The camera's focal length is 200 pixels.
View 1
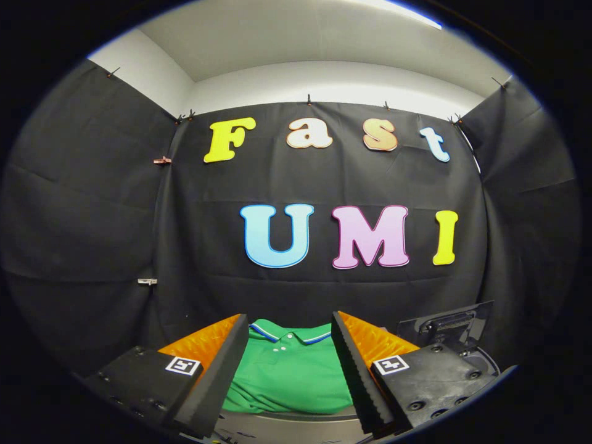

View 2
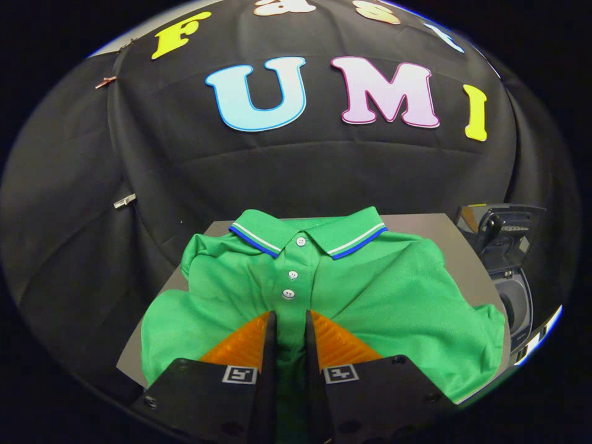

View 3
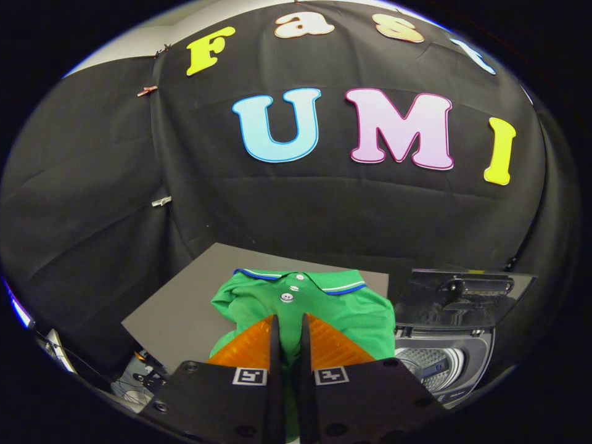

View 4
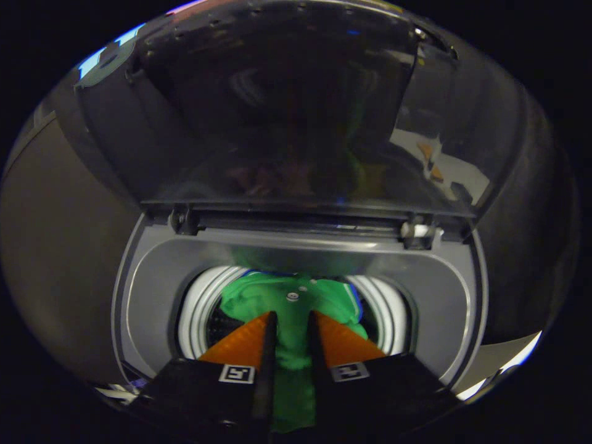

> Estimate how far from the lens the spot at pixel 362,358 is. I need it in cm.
7.6 centimetres.
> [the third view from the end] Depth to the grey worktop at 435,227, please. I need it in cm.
23.9 centimetres.
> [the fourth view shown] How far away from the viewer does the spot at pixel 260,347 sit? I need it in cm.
9.4 centimetres.
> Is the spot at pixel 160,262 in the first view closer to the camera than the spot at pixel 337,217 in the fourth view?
No.
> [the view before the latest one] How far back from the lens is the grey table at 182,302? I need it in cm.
29.1 centimetres.
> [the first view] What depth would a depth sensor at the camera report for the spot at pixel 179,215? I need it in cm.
91.7 centimetres.
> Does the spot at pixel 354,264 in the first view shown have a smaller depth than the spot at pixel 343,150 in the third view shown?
No.
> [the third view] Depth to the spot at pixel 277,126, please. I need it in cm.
64.0 centimetres.
